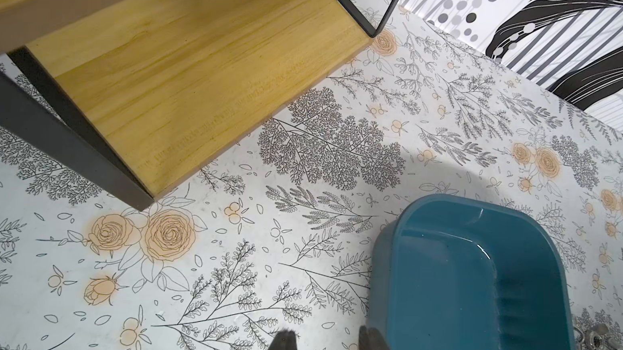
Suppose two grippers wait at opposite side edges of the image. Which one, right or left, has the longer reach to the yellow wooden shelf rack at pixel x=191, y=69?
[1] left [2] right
2
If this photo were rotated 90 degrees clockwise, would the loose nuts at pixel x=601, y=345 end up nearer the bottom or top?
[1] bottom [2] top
1
